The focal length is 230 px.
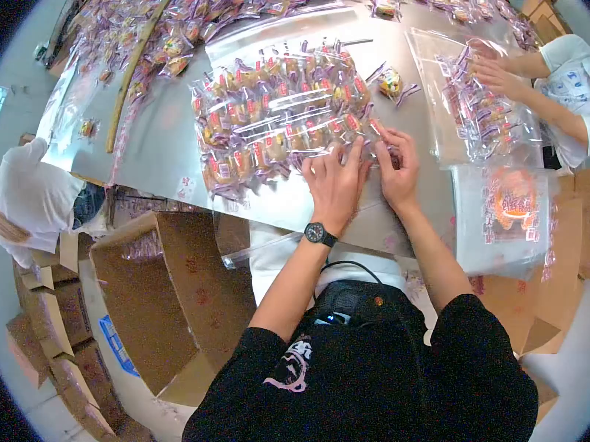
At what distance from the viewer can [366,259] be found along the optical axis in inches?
19.67

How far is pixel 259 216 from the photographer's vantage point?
1.433ft

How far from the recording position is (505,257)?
0.366m

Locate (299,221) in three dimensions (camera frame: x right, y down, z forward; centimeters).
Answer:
(1.0, 0.1, 45.4)

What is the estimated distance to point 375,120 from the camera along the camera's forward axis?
0.341 meters

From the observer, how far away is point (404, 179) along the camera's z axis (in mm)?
337

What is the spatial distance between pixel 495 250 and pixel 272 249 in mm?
537

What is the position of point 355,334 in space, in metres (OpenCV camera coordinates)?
(0.112, 0.218, 0.383)

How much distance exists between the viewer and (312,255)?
1.176 feet

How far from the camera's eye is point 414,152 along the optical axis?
0.333 meters

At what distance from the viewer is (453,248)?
1.271 feet

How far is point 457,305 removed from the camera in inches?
10.95

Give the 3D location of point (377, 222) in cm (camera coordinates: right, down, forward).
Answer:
(15.3, 0.3, 40.4)
